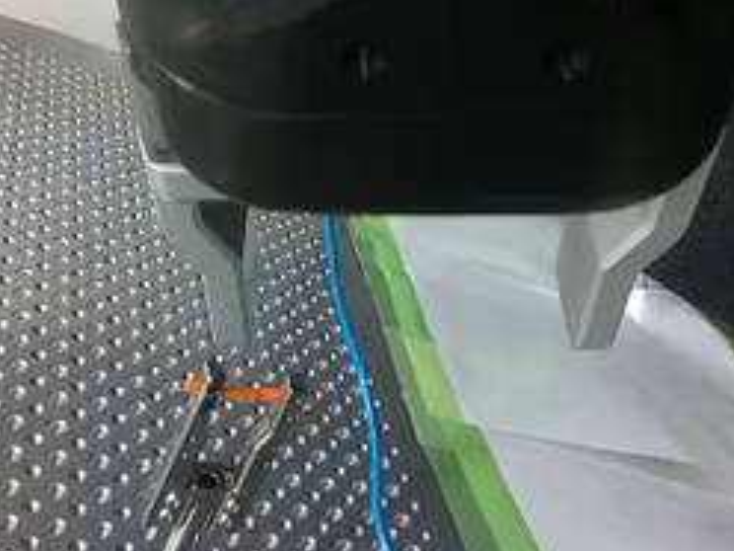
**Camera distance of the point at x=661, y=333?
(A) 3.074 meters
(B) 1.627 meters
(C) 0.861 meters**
(C) 0.861 meters

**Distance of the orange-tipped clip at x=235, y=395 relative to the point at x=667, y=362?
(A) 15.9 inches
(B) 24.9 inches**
(B) 24.9 inches

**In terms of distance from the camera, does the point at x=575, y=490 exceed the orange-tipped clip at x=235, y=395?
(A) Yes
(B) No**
(A) Yes

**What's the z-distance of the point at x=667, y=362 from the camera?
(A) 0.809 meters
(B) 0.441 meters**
(A) 0.809 meters

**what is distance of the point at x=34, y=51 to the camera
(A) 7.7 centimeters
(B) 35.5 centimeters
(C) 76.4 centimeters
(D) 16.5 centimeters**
(C) 76.4 centimeters

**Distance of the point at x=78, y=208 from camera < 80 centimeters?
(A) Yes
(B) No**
(A) Yes

